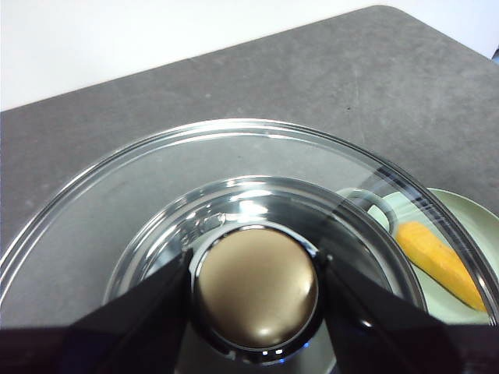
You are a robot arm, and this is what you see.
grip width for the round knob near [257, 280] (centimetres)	3.6
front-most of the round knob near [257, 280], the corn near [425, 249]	round knob
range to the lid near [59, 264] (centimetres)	42.9
